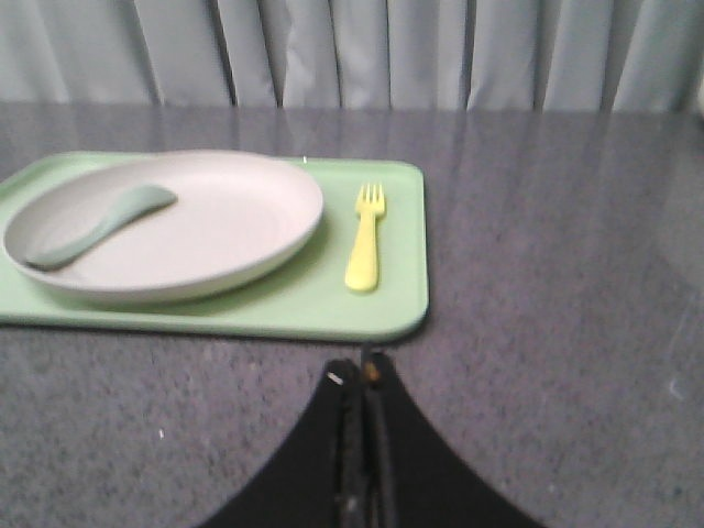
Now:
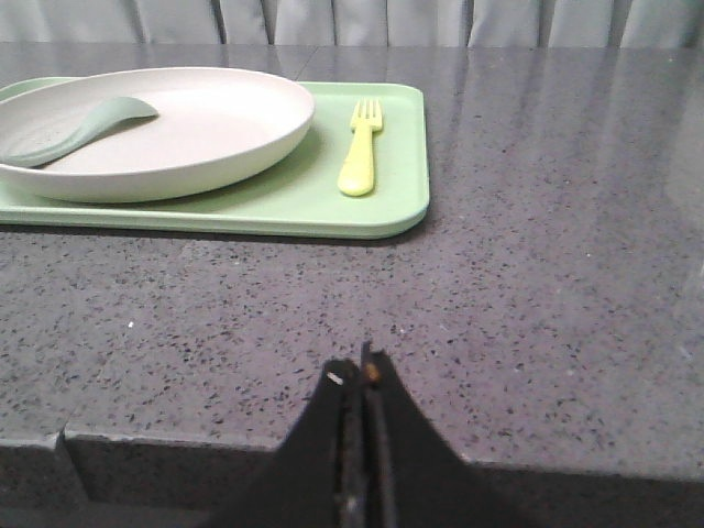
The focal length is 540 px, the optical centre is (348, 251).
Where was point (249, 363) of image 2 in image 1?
hidden
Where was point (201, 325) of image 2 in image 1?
[223, 435]
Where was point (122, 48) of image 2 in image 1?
[138, 112]
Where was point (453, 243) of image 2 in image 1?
[450, 345]
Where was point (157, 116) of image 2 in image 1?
[177, 201]
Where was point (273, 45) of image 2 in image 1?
[282, 108]
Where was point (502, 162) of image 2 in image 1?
[495, 250]
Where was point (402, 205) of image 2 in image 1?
[402, 303]
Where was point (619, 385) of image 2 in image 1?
[594, 503]
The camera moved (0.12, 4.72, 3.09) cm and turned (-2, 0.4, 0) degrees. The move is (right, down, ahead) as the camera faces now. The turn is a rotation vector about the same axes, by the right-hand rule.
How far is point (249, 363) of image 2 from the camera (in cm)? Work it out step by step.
Same point in image 1: hidden, so can't triangulate
Depth ≈ 21.1 cm
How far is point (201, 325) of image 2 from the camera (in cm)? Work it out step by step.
Same point in image 1: (223, 435)
Lens distortion: small
Without the rotation = (223, 435) rotated by (2, -0.4, 0) degrees = (220, 414)
Parallax in y = 414 − 325 = 89 px
Pixels from centre = 414 − 251 = 163 px
Depth = (focal length × move down − pixels from centre × move ahead) ÷ parallax = (540 × 4.72 − 163 × 3.09) ÷ 89 = (2548.8 − 503.67) ÷ 89 = 2045.13 ÷ 89 = 23.0 cm
